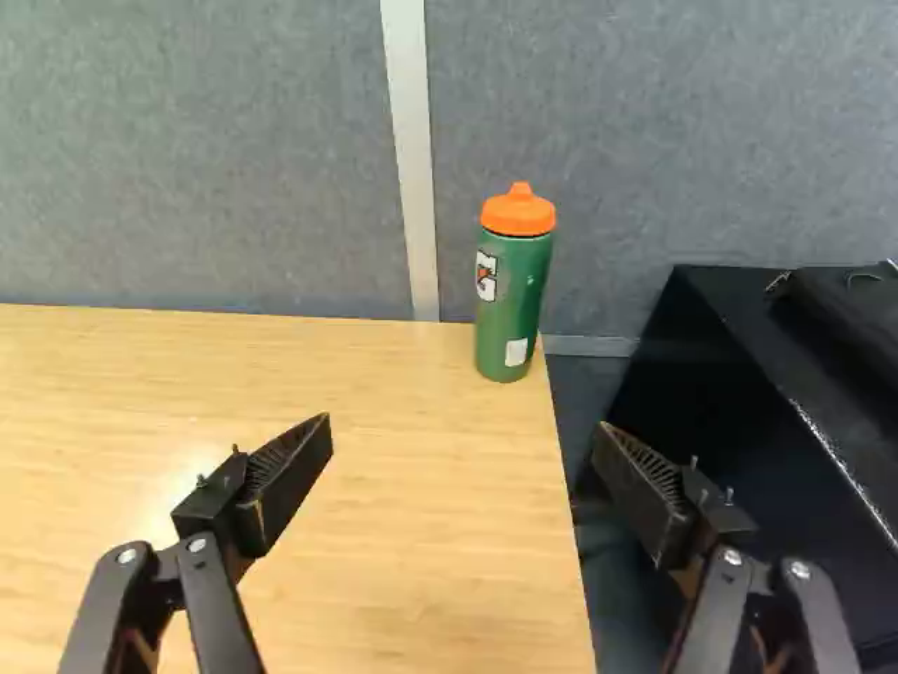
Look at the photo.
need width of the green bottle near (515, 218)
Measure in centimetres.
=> approximately 6.9cm
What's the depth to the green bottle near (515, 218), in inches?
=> approximately 11.5in
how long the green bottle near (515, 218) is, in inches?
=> approximately 8.7in
